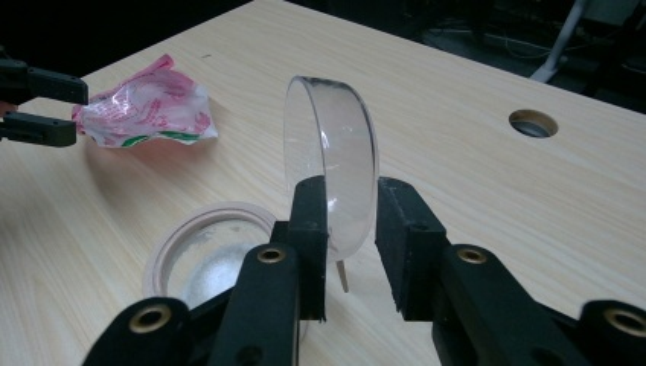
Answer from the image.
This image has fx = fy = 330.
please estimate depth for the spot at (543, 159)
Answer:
Roughly 33.0 cm.
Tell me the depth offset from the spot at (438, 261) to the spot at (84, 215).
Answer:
Roughly 24.4 cm.
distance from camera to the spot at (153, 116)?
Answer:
Roughly 35.8 cm.
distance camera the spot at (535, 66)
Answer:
Roughly 151.9 cm.
